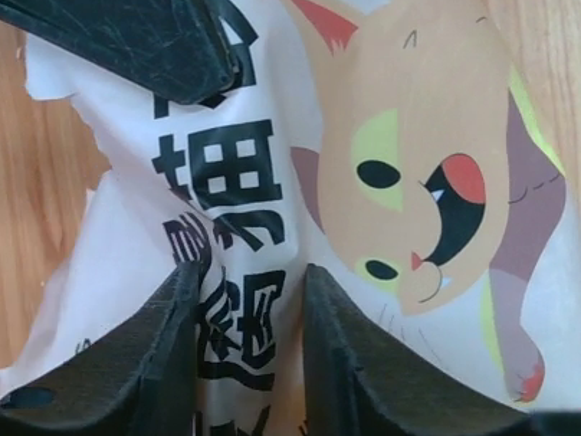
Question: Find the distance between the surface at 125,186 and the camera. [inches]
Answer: Around 5.8 in.

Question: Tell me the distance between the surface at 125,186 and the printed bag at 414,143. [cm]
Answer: About 7.5 cm, straight-line.

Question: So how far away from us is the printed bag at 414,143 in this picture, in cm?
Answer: It's about 16.4 cm away.

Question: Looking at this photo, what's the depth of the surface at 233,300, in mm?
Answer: That's 124 mm.

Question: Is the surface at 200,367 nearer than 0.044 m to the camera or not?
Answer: No

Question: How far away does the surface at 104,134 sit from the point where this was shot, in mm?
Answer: That's 131 mm.

